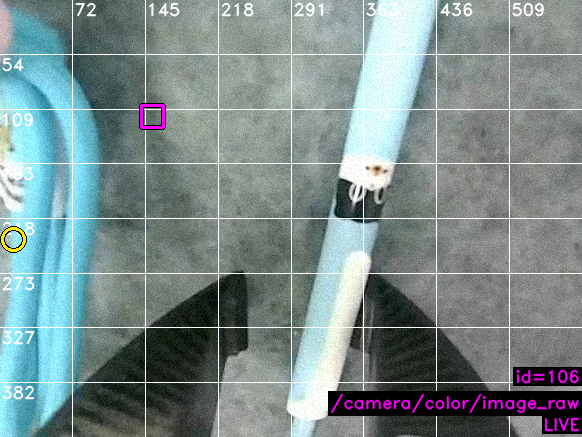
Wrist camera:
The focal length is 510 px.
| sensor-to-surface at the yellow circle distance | 10.5 cm |
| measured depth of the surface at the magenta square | 10.5 cm |
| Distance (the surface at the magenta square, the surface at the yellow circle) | 3.8 cm |
